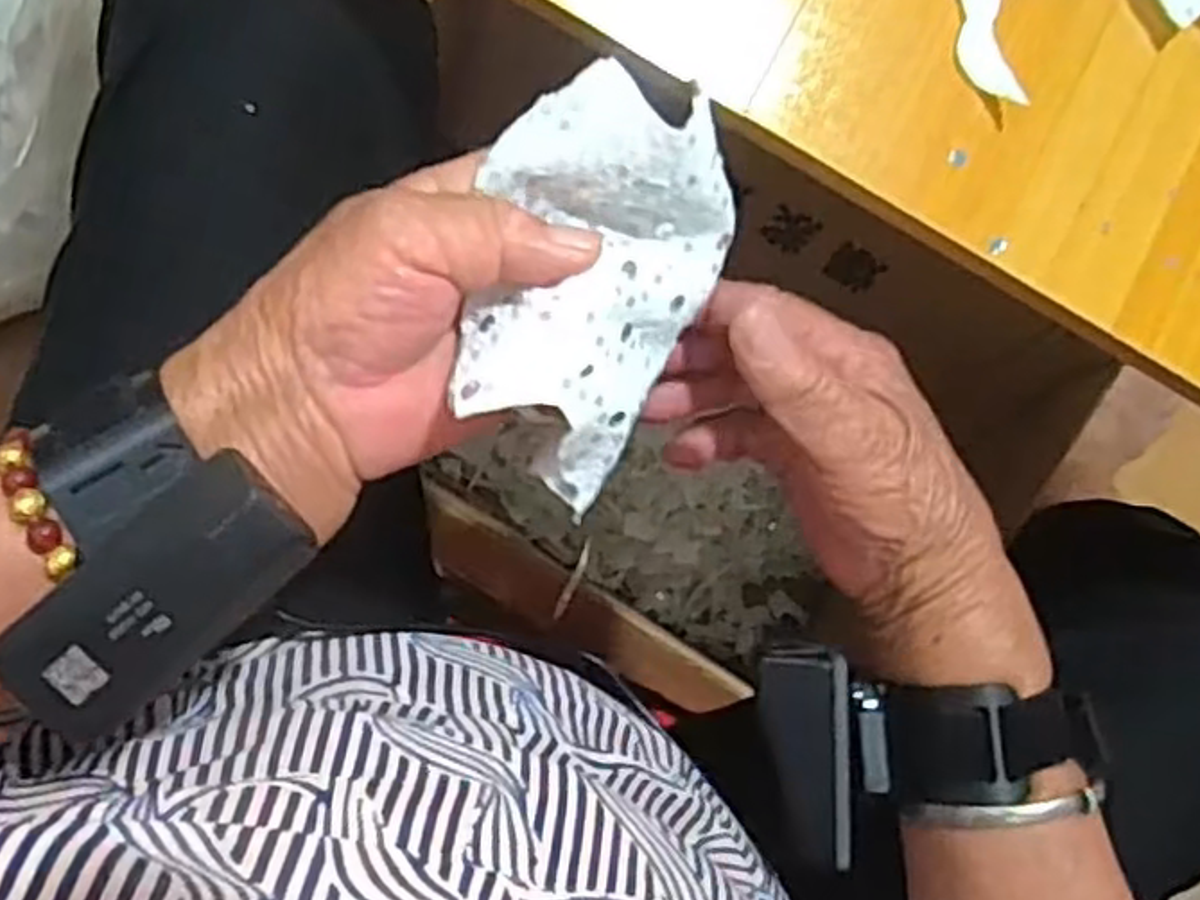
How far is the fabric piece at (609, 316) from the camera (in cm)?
31.0
